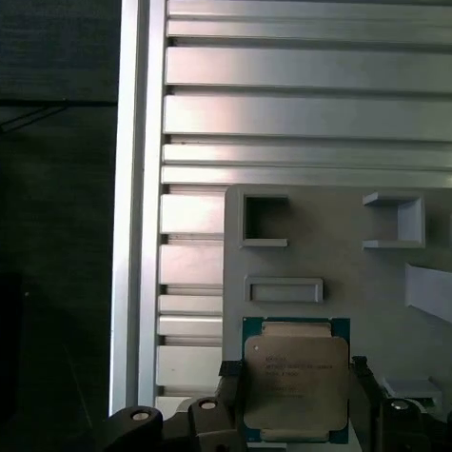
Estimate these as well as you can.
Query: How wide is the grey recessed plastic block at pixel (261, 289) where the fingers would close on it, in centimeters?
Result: Roughly 1.9 cm.
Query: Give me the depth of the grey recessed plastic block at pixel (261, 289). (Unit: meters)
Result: I'd estimate 0.284 m.
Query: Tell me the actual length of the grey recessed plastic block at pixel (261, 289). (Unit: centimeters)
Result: Best guess, 5.8 cm.
